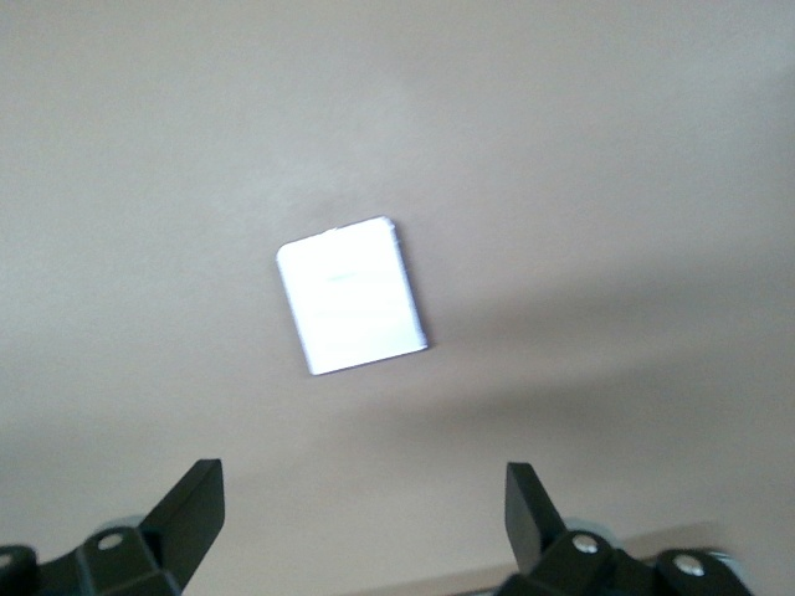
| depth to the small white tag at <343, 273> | 31.1 centimetres. |
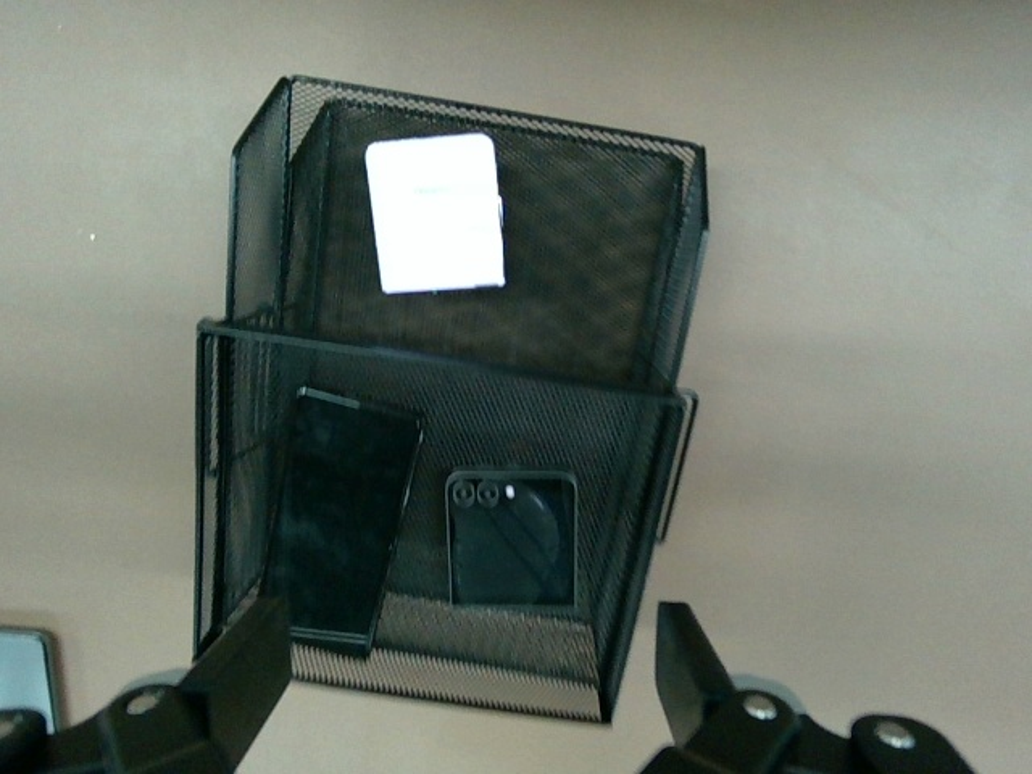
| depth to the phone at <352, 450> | 46.1 centimetres. |
